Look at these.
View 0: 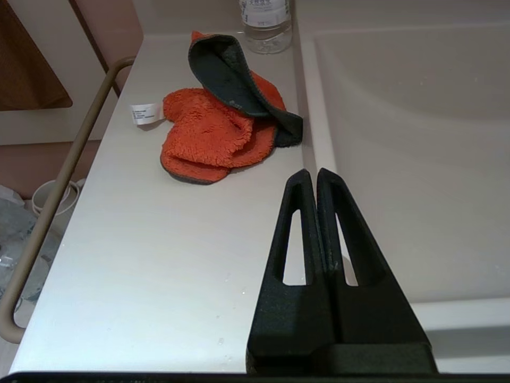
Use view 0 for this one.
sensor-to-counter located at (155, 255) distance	299 millimeters
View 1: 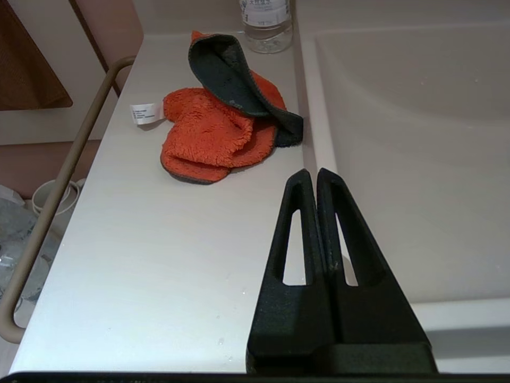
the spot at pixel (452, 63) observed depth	409 millimeters
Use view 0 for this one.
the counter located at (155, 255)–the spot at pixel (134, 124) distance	178 millimeters
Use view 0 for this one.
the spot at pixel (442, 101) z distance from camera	434 millimeters
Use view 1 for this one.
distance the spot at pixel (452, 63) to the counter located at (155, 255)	406 millimeters
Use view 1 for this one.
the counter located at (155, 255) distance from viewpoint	298 millimeters
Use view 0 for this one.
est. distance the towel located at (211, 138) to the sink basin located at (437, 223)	242 millimeters
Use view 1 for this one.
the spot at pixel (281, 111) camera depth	340 millimeters
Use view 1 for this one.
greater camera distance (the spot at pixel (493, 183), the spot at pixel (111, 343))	the spot at pixel (493, 183)
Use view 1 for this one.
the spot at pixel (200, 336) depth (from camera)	251 millimeters
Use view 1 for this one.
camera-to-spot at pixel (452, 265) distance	311 millimeters
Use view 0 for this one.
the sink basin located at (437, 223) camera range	341 millimeters
